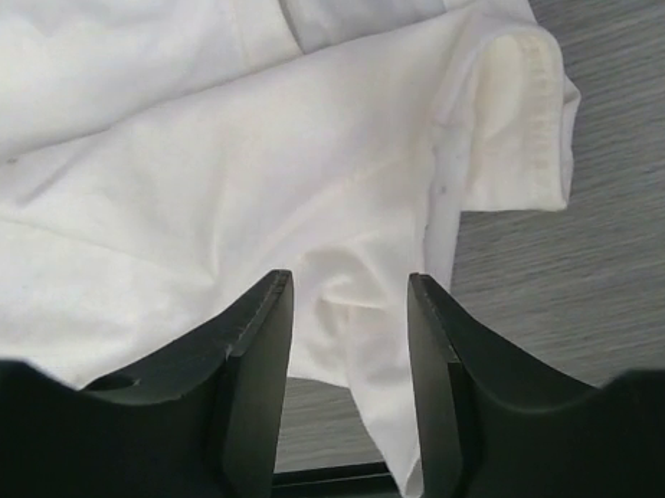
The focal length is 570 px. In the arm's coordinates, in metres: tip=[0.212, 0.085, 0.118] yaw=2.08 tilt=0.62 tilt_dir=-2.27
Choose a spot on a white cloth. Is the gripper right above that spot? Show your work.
White cloth: at (123, 140)
Where the gripper would land: (410, 190)
Gap right in the picture ~ -0.127 m
Gap up in the picture ~ 0.021 m
Picture right, in the arm's axes = (cos(yaw), sin(yaw)) = (cos(2.08), sin(2.08)) = (-0.487, 0.873)
Picture up, in the arm's axes = (-sin(yaw), cos(yaw)) = (-0.873, -0.487)
Move = gap right * picture right + gap up * picture up = -0.127 * (-0.487, 0.873) + 0.021 * (-0.873, -0.487) = (0.044, -0.121) m
New position = tip + move = (0.212, 0.085) + (0.044, -0.121) = (0.256, -0.036) m
Distance to move = sqrt(0.044**2 + (-0.121)**2) = 0.129 m
Lined up (within 0.02 m)? 0.129 >= 0.02, so no
